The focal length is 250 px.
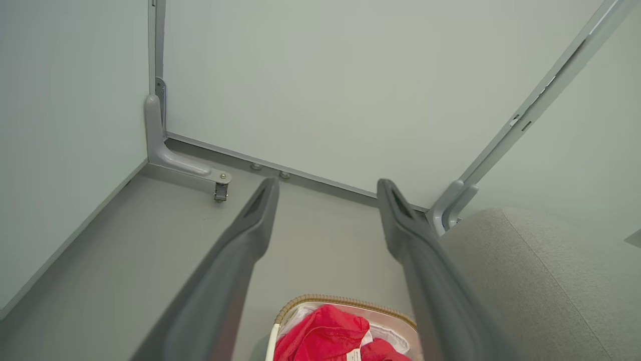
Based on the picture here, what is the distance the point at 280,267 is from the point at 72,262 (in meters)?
0.447

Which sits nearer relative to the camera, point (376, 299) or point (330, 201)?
point (376, 299)

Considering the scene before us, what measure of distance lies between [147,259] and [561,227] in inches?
38.47

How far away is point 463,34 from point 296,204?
67.1cm

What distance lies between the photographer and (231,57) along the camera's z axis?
0.624 m

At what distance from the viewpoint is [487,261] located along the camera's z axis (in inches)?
21.29

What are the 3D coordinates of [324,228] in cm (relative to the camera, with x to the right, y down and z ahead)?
(0.7, 12.6, 80.5)

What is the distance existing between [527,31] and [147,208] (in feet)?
3.543

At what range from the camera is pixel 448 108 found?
2.332 ft

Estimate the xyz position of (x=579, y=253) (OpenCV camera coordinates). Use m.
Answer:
(0.544, 0.134, 0.484)

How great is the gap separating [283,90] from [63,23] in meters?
0.457

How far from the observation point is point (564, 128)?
74.2cm

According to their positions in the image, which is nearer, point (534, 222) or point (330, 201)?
point (534, 222)

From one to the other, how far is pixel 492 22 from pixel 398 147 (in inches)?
15.28

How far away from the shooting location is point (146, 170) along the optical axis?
704 mm

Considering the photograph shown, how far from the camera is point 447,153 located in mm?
803

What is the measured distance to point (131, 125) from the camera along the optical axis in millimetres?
526

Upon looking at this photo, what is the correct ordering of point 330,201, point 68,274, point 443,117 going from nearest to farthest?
point 68,274, point 443,117, point 330,201

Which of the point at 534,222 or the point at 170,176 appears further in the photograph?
the point at 170,176

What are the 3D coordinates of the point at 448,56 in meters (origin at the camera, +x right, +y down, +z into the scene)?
(0.331, -0.352, 0.624)

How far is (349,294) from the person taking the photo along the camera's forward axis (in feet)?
2.154

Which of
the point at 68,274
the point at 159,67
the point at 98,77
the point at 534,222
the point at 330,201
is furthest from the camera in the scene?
the point at 330,201

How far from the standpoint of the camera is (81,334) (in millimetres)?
398
